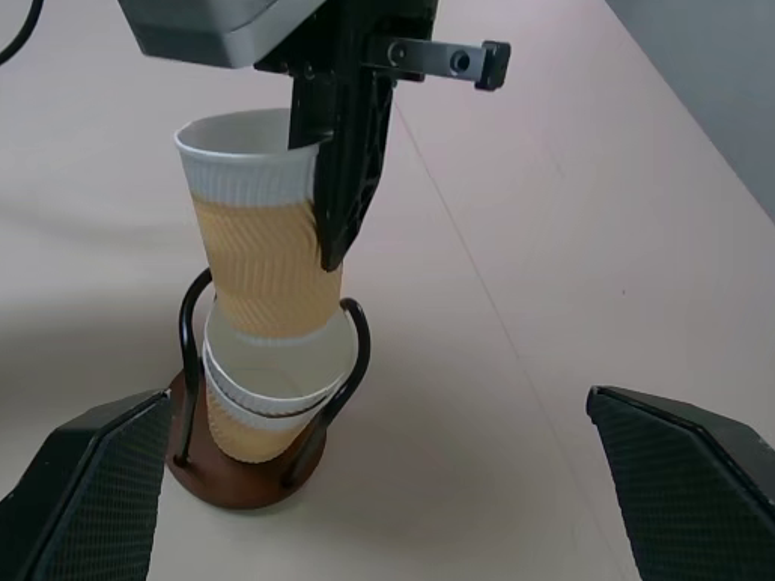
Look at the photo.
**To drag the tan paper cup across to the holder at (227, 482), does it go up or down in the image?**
Down

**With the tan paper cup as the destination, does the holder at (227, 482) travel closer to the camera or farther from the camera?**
Closer

